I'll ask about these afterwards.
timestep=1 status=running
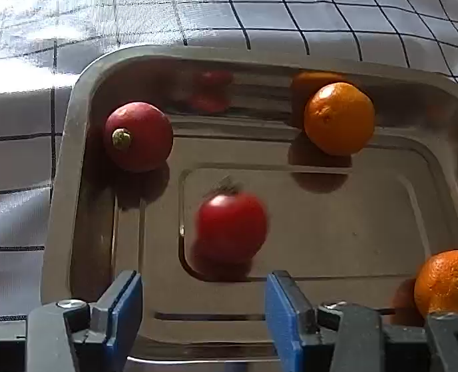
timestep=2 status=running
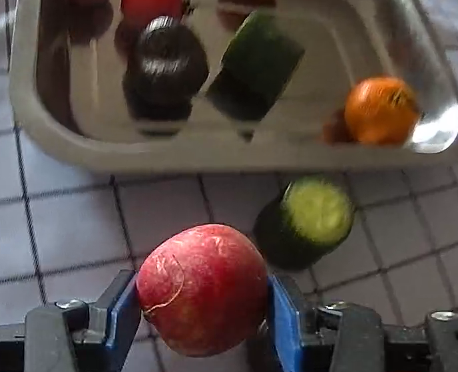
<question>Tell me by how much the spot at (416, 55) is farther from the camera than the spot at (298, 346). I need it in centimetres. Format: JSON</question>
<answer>{"estimate_cm": 19.7}</answer>
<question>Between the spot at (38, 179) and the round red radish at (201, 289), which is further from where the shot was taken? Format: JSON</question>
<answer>{"estimate": "spot at (38, 179)"}</answer>
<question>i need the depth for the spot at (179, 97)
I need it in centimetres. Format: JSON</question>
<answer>{"estimate_cm": 23.0}</answer>
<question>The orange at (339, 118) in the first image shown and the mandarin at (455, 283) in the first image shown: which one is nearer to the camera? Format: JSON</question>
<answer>{"estimate": "mandarin"}</answer>
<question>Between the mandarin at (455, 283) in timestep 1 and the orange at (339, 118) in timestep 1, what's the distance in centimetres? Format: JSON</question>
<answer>{"estimate_cm": 10.5}</answer>
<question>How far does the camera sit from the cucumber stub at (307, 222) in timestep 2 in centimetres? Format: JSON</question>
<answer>{"estimate_cm": 20.2}</answer>
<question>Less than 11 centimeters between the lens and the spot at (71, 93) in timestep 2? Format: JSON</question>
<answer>{"estimate": false}</answer>
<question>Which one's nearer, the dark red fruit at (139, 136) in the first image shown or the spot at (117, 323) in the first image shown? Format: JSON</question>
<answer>{"estimate": "spot at (117, 323) in the first image shown"}</answer>
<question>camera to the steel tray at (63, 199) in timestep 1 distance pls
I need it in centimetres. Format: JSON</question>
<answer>{"estimate_cm": 20.6}</answer>
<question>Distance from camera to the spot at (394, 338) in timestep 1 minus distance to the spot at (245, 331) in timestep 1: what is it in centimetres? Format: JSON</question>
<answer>{"estimate_cm": -12.6}</answer>
